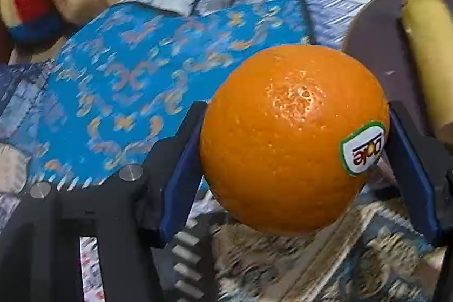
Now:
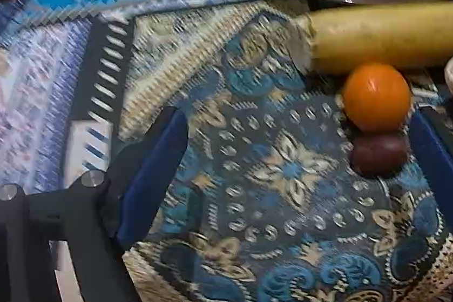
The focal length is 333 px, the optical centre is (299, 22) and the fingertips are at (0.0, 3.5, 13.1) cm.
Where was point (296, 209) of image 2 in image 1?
out of view
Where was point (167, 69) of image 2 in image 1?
out of view
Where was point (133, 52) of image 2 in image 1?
[218, 280]
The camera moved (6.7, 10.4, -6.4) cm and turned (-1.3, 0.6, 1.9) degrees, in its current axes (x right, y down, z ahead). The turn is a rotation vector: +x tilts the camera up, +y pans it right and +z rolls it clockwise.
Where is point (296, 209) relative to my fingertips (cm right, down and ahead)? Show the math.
Same point in image 1: out of view, so can't triangulate
Depth by eye ~ 12.8 cm
Right of the camera ~ -0.1 cm
Down from the camera ~ 8.1 cm
Offset = (right, down, depth) - fingertips = (-0.1, 8.1, 12.8) - (0.0, 3.5, 13.1) = (-0.1, 4.6, -0.3) cm
Between the fingers? no
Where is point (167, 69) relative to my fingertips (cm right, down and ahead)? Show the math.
Same point in image 1: out of view, so can't triangulate
Depth by eye ~ 18.2 cm
Right of the camera ~ -7.7 cm
Down from the camera ~ 2.8 cm
Offset = (right, down, depth) - fingertips = (-7.7, 2.8, 18.2) - (0.0, 3.5, 13.1) = (-7.7, -0.7, 5.1) cm
Between the fingers? no
